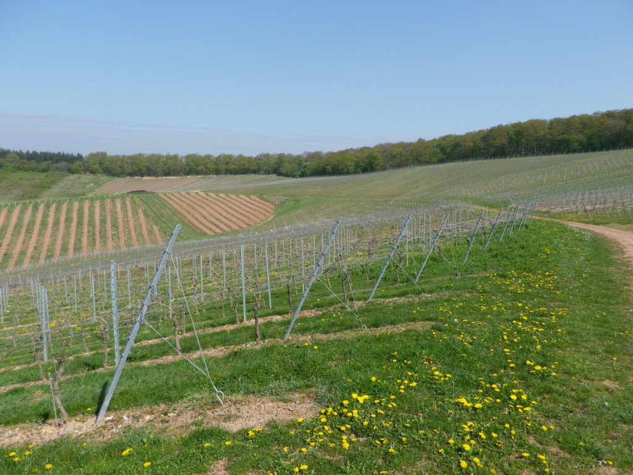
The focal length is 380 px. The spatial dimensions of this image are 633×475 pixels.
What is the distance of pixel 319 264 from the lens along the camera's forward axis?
8.73 m

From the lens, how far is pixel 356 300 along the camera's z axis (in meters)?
12.4

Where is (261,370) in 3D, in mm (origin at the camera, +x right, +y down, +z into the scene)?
(-1046, 2508, 7141)

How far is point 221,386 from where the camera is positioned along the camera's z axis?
664 cm

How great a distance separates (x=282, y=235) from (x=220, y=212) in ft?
103

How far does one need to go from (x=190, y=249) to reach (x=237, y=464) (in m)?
26.1

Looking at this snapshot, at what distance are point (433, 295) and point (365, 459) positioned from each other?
8.10 meters

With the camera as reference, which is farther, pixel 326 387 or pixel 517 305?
pixel 517 305

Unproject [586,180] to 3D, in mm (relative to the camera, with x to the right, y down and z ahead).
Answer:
(34772, -7369, 48656)

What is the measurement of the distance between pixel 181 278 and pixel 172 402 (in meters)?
18.1

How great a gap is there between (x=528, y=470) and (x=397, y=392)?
203cm

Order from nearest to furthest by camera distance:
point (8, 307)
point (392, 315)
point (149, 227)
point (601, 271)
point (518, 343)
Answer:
point (518, 343) → point (392, 315) → point (601, 271) → point (8, 307) → point (149, 227)

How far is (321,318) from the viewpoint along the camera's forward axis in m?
10.6

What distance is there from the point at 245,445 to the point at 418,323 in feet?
18.8

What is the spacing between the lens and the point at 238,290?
711 inches

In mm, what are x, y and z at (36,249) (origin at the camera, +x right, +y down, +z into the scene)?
(-31254, 1344, 42094)

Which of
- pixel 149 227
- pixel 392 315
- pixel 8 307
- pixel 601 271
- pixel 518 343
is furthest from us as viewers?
pixel 149 227

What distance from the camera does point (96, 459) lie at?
4715mm

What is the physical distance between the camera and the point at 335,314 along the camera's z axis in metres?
10.8

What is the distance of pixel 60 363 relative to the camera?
5852 millimetres

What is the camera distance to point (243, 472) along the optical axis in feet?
14.4

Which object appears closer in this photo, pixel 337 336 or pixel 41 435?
pixel 41 435

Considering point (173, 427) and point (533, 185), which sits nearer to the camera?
point (173, 427)
